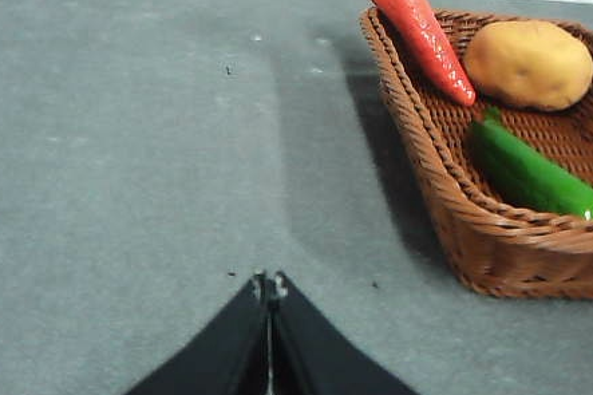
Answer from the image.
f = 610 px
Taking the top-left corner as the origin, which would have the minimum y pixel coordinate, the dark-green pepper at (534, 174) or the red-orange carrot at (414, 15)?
The red-orange carrot.
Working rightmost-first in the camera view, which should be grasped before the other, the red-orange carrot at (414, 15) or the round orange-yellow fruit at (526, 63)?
The round orange-yellow fruit.
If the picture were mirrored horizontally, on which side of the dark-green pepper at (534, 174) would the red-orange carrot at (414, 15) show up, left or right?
Right.
